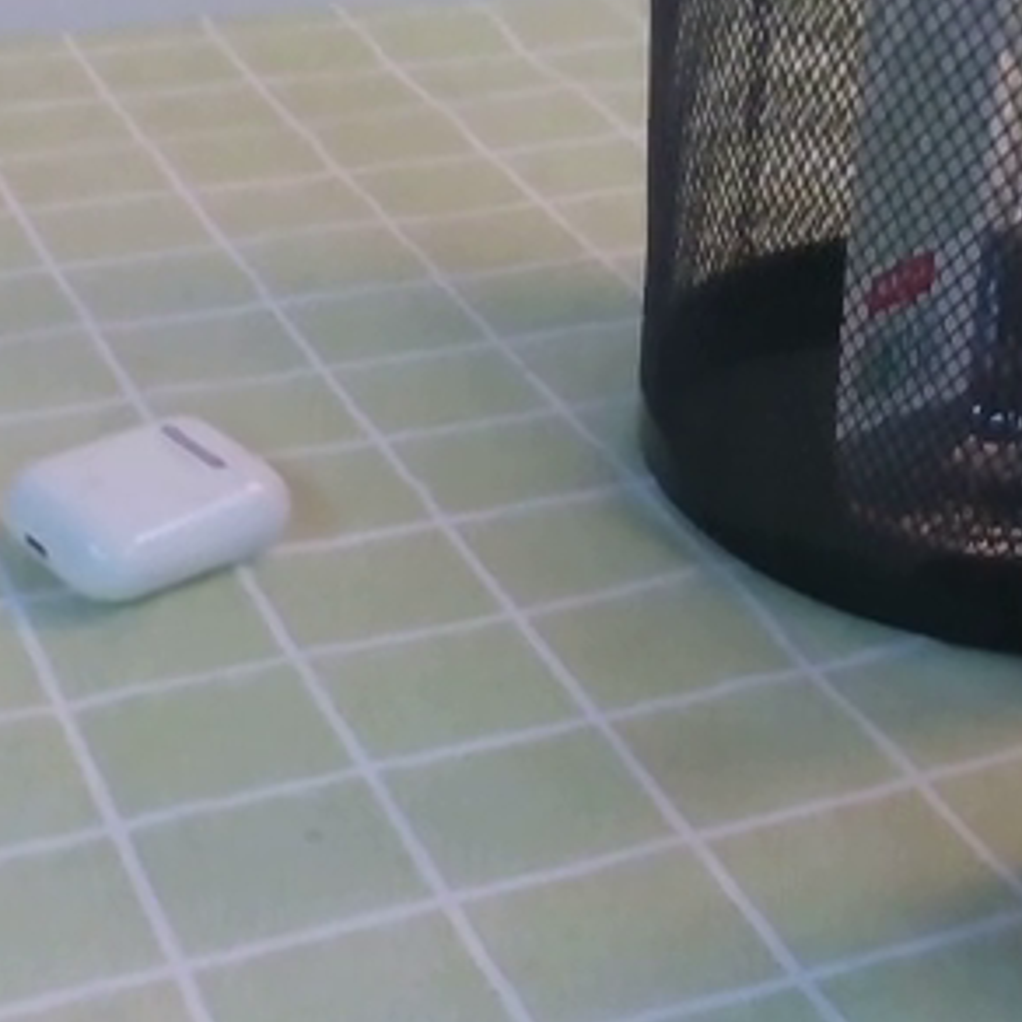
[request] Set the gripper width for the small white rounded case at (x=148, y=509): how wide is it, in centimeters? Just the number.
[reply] 5.3
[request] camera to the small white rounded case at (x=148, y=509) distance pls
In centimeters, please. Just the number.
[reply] 43.7
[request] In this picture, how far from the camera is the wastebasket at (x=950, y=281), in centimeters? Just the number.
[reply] 41.3
